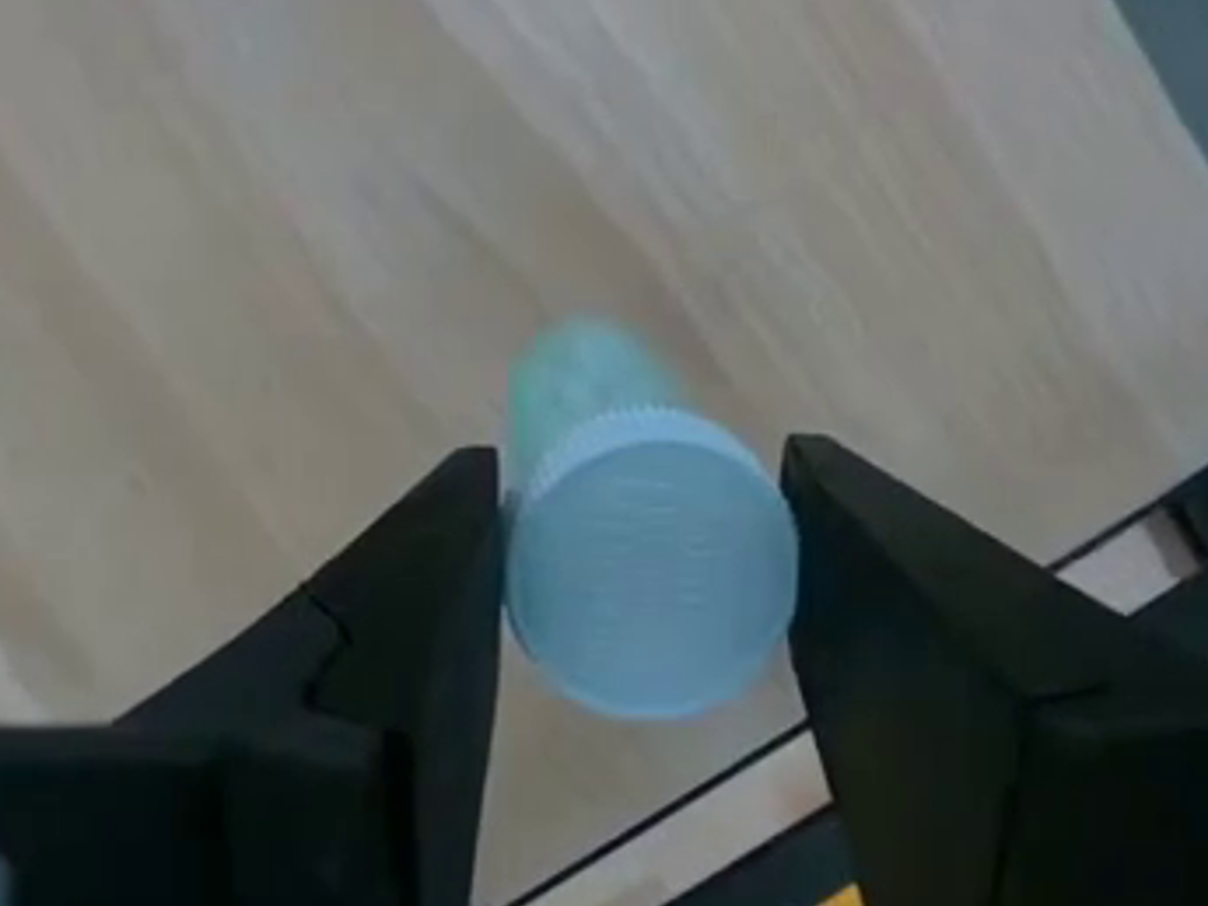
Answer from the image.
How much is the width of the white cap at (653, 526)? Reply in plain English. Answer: Approximately 2.4 cm.
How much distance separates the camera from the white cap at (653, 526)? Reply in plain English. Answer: Roughly 9.3 cm.
